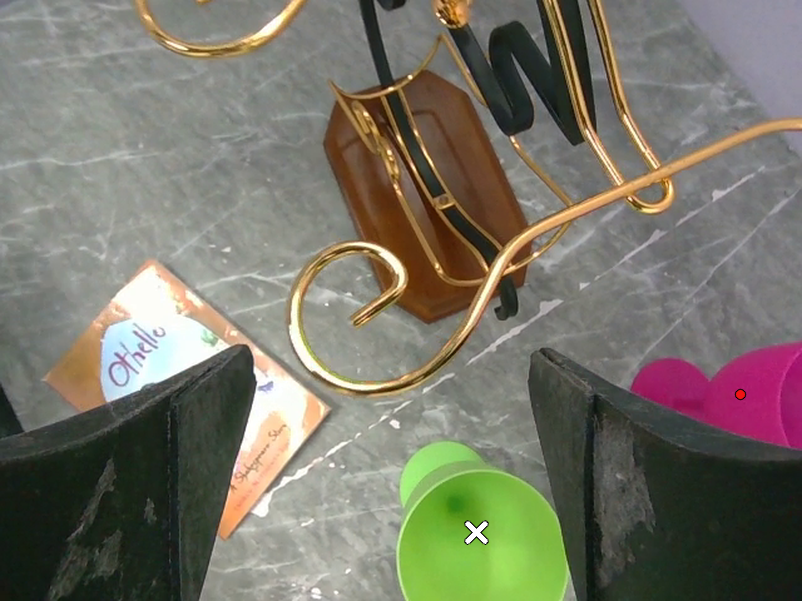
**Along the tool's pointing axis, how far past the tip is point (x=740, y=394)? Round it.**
The remaining forward travel before the fingers are even with point (x=740, y=394) is 2 in.

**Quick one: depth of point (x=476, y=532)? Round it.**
The z-distance from the camera to point (x=476, y=532) is 13 in.

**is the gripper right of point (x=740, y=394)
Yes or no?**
No

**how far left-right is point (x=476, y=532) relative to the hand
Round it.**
The TCP must translate sideways to align with point (x=476, y=532), by 2 in right.

